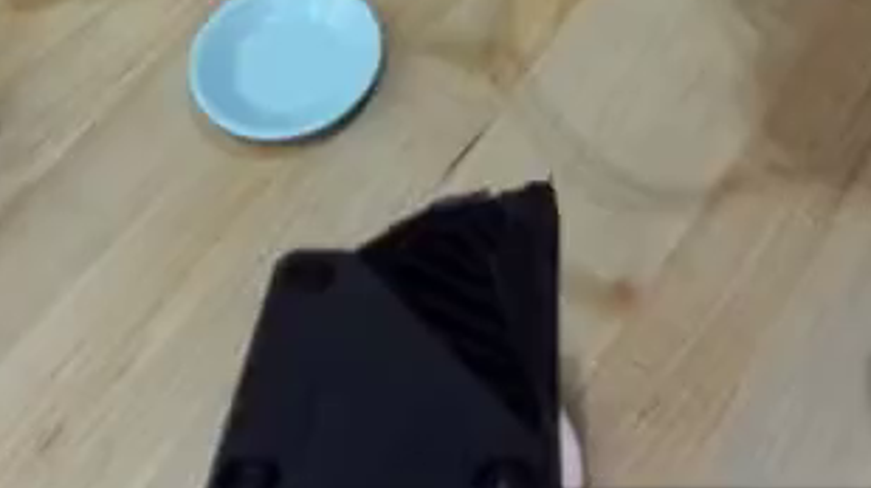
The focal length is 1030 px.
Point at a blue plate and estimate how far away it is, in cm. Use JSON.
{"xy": [283, 69], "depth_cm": 42.8}
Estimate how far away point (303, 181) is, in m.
0.406
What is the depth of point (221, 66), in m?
0.425
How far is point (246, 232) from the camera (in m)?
0.396
